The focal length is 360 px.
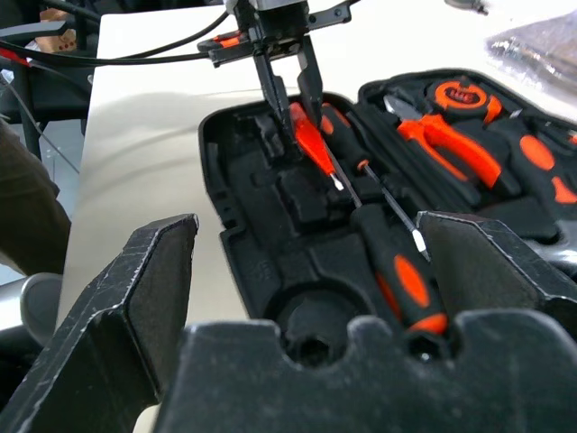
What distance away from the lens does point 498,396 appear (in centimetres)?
4.2

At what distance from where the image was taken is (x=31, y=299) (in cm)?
32.1

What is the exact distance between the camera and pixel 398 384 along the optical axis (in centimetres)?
4.4

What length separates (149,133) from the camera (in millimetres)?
334

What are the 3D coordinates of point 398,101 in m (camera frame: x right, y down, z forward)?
(0.104, -0.100, 0.323)

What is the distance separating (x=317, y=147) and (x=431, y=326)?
147mm

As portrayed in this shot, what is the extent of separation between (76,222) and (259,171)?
0.460 feet

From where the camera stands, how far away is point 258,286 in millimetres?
200

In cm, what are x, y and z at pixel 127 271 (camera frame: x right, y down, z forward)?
(-2.8, 1.0, 6.3)

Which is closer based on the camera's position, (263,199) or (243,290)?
(243,290)

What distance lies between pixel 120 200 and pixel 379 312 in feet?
0.677

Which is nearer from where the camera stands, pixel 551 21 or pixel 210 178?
pixel 210 178

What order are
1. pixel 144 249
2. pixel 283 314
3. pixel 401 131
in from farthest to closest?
pixel 401 131 → pixel 283 314 → pixel 144 249

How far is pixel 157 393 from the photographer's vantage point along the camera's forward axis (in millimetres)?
65

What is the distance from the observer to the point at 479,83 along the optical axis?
34.1 cm

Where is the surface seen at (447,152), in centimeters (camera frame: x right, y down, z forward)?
(12.7, -4.6, 27.6)

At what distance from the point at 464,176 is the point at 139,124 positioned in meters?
0.290

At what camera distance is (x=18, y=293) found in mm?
317

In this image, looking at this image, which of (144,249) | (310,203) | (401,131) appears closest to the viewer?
(144,249)

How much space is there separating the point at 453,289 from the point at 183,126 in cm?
30.6

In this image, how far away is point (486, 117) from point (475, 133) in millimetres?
34

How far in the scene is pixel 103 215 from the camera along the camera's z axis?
0.871 ft

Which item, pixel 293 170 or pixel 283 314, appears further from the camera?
pixel 293 170
